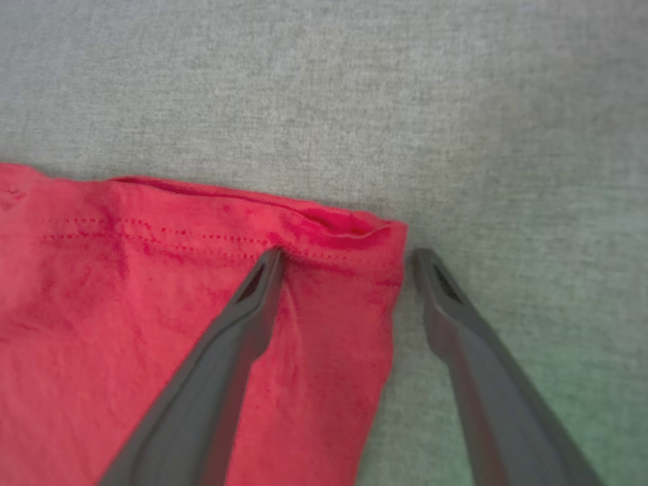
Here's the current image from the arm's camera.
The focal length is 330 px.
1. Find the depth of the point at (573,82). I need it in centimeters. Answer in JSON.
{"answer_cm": 9.5}
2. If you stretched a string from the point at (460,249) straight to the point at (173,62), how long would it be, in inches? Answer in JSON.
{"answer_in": 5.5}
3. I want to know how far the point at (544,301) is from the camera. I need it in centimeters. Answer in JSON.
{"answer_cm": 9.9}
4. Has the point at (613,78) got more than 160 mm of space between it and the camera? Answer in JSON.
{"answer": false}
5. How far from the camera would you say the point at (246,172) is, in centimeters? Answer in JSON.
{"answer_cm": 13.1}
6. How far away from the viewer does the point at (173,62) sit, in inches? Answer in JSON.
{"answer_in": 5.6}
